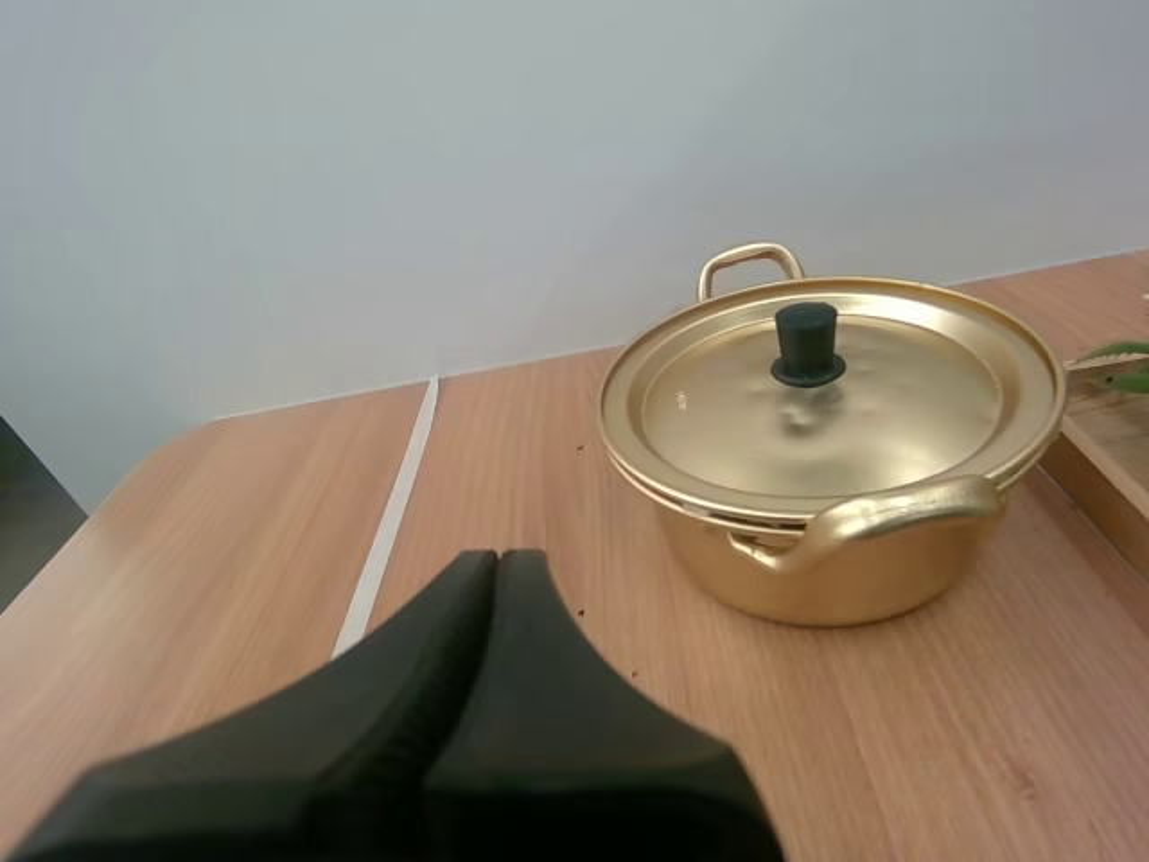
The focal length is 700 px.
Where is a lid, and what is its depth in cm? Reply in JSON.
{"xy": [880, 404], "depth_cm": 24.8}
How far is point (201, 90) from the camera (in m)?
0.400
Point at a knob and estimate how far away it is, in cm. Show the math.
Pixel: (806, 343)
Endpoints: (808, 302), (808, 387)
Span in the image = 387 − 302 = 85 px
Physical span ≈ 3.2 cm
Distance from the camera = focal length × physical span / span in the image = 700 × 3.2 / 85 = 26.4 cm
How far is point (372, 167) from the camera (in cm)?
42.6
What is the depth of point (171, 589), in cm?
36.5
